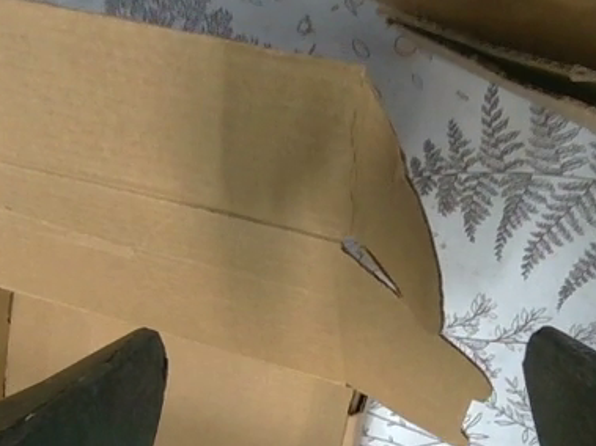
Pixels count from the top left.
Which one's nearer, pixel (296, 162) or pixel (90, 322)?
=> Pretty sure it's pixel (296, 162).
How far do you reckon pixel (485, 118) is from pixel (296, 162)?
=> Around 13.4 cm, point to point.
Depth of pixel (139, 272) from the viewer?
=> That's 21.5 cm.
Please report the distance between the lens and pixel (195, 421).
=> That's 31.4 cm.
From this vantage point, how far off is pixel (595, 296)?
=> It's about 25.7 cm away.
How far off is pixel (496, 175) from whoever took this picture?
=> Looks like 26.2 cm.
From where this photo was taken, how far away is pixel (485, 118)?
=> About 26.0 cm.
